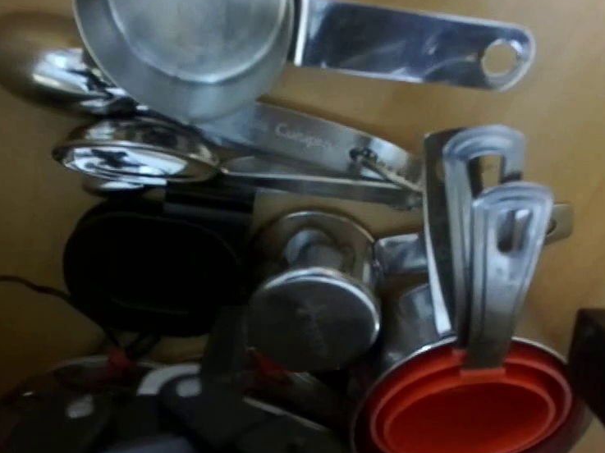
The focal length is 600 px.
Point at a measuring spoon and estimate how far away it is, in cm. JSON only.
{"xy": [472, 423], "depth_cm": 22.0}
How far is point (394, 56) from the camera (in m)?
0.157
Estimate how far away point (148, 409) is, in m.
0.115
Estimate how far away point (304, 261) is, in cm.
20.1
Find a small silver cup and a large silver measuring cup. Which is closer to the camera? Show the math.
Small silver cup: at (314, 315), depth ≈ 20.4 cm
Large silver measuring cup: at (198, 20), depth ≈ 17.4 cm
Compare the depths: 17.4 < 20.4
Closer to the camera: large silver measuring cup
